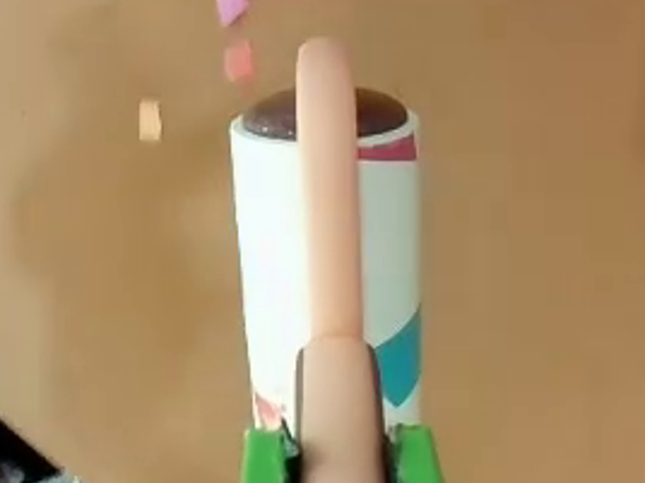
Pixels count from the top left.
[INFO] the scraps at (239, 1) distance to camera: 49.5 centimetres
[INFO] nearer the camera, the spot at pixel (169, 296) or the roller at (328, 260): the roller at (328, 260)
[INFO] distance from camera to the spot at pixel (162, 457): 64.5 centimetres
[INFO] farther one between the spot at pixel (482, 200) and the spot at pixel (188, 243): the spot at pixel (188, 243)
